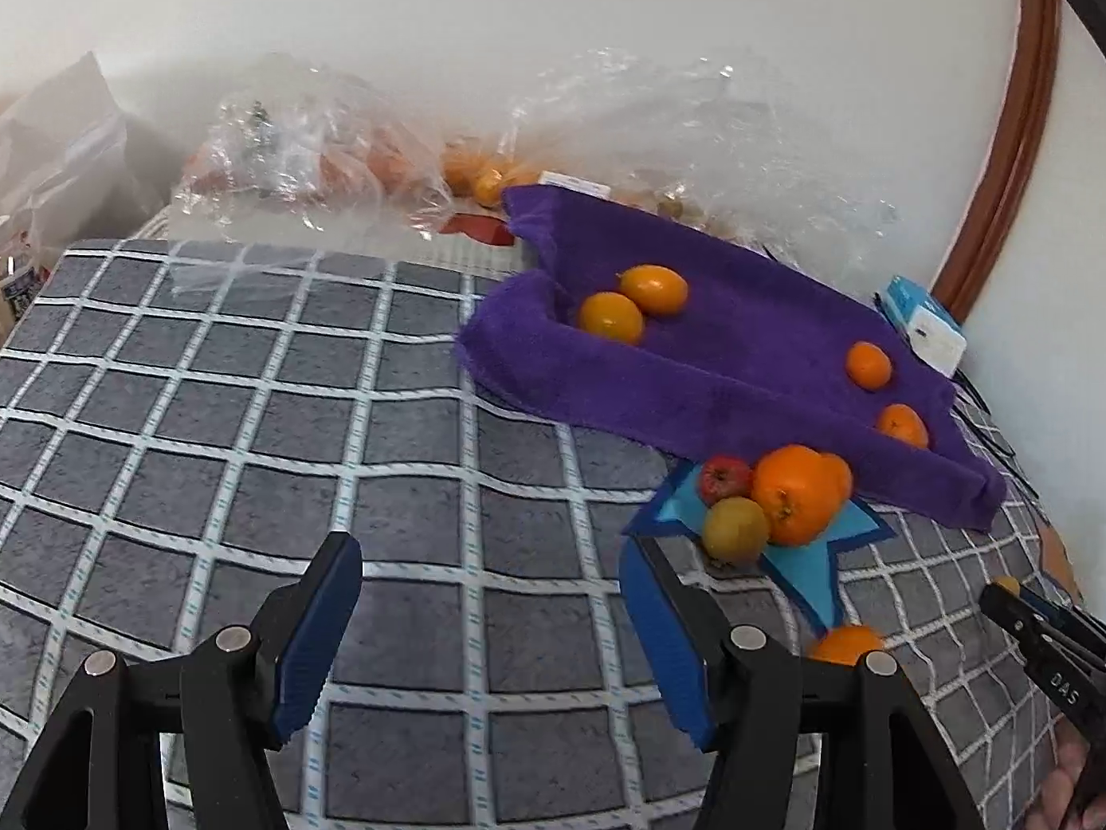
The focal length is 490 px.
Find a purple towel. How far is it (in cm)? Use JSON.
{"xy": [723, 395], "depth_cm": 19.0}
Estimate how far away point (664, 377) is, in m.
0.190
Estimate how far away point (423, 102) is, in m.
0.397
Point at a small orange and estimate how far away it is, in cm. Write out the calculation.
Location: (612, 316)
Opposite edges: (580, 306), (644, 325)
Size in pixels = √((644 - 580)² + (325 - 306)²) = 67 px
True size ≈ 3.3 cm
Distance from the camera = focal length · true size / size in pixels = 490 · 3.3 / 67 = 24.1 cm
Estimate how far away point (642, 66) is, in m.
0.318
